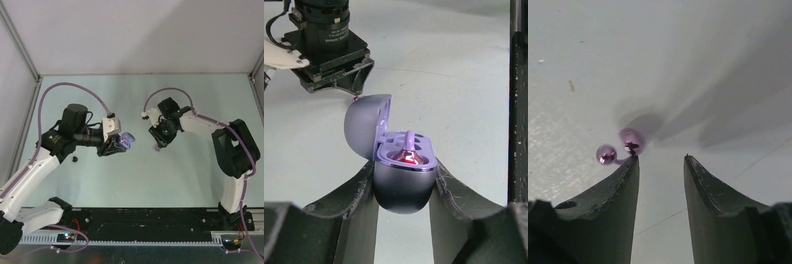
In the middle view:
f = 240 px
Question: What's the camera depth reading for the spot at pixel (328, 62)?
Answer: approx. 10.9 inches

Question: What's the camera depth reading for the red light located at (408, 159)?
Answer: approx. 4.1 inches

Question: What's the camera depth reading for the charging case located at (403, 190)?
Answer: approx. 3.9 inches

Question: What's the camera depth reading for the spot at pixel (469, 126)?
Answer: approx. 15.0 inches

